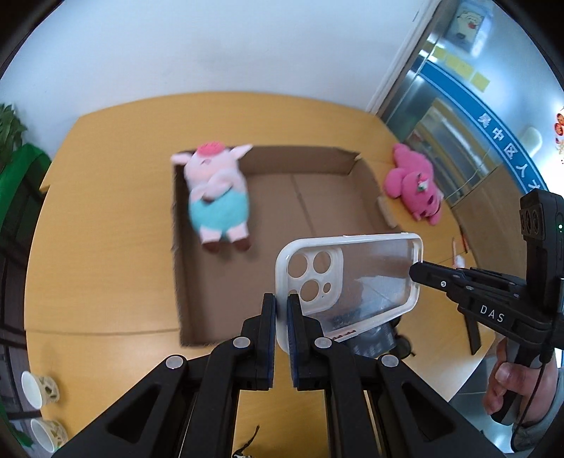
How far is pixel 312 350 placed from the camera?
7.5cm

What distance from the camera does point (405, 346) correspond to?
0.34 m

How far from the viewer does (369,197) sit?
0.49 metres

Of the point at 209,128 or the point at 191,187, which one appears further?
the point at 209,128

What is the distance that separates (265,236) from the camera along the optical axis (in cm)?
40.2

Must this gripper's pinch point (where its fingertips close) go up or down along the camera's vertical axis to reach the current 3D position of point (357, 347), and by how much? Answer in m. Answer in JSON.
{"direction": "down", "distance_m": 0.139}

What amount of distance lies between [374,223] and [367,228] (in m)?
0.02

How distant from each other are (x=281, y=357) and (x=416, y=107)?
44.64 inches

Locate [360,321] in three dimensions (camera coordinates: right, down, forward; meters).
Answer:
(0.067, 0.068, 0.164)

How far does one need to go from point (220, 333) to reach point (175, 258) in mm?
134

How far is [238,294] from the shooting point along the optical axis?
0.34 meters

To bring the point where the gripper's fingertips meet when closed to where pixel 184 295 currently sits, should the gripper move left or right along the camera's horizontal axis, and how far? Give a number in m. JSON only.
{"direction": "left", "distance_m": 0.140}

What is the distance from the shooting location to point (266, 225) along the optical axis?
412 millimetres

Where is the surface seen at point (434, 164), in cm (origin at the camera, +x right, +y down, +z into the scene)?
(68.5, -34.2, 74.1)

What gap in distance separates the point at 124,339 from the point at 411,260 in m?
0.41

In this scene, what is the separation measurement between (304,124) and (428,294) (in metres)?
0.64

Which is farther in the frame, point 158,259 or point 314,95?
point 314,95

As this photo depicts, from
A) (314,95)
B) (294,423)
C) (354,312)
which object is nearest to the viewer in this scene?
(354,312)

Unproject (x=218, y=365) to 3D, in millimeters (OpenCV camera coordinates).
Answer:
(-21, 42, 62)

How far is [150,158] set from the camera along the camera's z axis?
1.418ft

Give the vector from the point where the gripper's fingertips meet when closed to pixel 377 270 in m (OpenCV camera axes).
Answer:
(0.078, -0.011, 0.032)

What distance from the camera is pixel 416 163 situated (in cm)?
58.8

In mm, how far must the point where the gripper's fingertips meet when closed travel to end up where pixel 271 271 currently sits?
243

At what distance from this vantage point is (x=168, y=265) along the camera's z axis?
33.6 cm

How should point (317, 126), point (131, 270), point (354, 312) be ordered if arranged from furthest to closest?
1. point (317, 126)
2. point (131, 270)
3. point (354, 312)

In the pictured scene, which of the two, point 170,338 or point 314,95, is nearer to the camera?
point 170,338

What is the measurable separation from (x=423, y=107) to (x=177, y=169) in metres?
1.05
